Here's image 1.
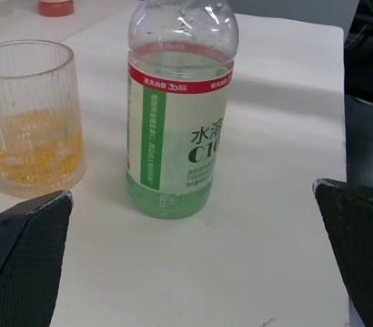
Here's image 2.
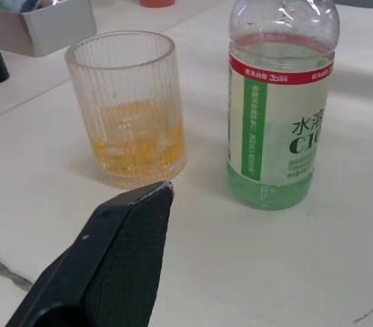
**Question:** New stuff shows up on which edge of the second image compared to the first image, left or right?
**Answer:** left

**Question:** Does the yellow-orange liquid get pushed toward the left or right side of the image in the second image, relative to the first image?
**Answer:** right

